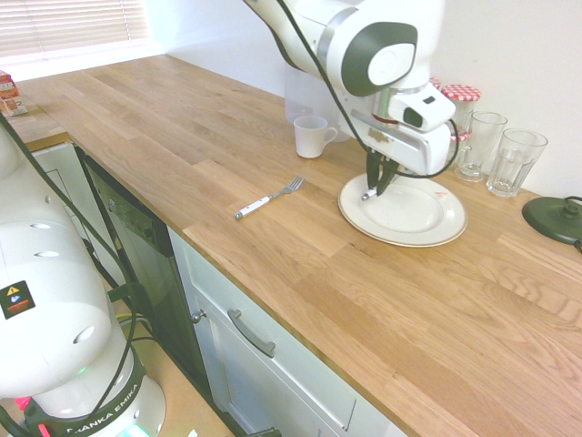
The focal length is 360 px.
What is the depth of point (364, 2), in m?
0.405
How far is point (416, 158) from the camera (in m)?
0.535
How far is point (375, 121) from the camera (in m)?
0.569
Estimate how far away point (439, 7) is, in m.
0.424
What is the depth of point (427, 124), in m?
0.475
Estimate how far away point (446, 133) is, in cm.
50.2
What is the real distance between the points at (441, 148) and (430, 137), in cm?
3.2
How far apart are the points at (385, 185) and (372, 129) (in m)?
0.109
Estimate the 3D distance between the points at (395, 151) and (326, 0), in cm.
23.6
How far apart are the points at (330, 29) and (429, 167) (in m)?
0.239
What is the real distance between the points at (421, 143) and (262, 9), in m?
0.277
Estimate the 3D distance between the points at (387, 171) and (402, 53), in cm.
22.6
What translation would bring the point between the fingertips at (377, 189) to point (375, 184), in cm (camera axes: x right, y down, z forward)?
-0.7, -0.9, -0.7
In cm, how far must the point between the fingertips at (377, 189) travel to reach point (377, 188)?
1.8
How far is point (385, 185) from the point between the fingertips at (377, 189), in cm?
2.8
